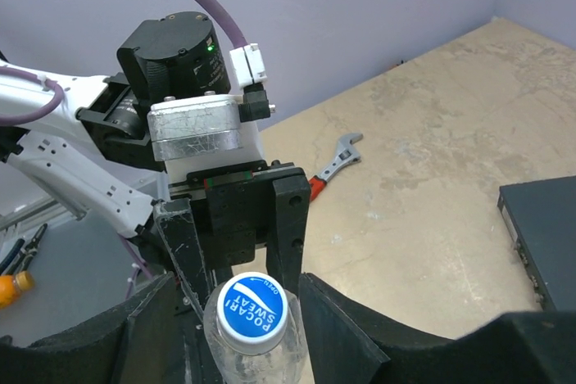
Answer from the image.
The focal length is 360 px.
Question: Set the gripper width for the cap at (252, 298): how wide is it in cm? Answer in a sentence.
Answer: The physical width of the cap at (252, 298) comes out to 2.8cm.

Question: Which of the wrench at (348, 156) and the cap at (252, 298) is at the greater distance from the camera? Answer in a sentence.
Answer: From the camera's viewpoint, the farther of the wrench at (348, 156) and the cap at (252, 298) is the wrench.

